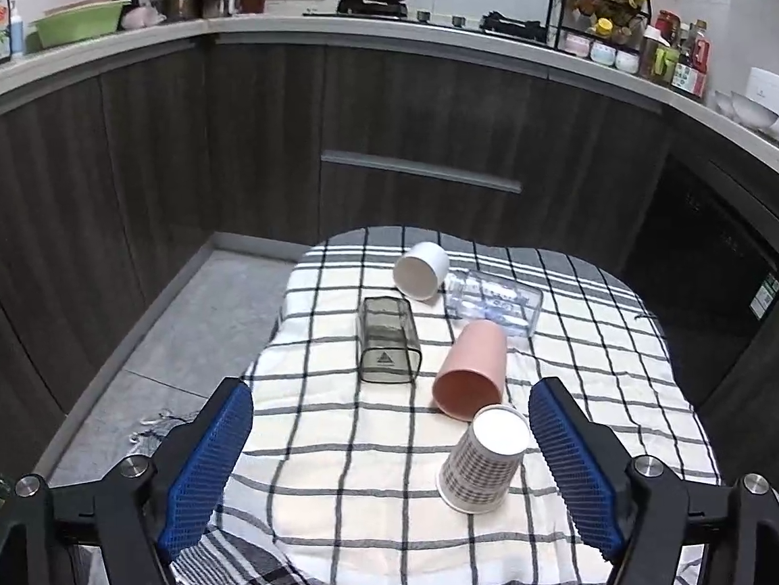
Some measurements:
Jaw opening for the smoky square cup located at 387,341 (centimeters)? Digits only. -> 7.4
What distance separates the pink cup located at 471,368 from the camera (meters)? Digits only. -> 0.392
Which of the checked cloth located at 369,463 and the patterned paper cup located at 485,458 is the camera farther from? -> checked cloth
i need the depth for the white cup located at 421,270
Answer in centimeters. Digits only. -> 56.2
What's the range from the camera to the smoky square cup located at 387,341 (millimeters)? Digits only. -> 505
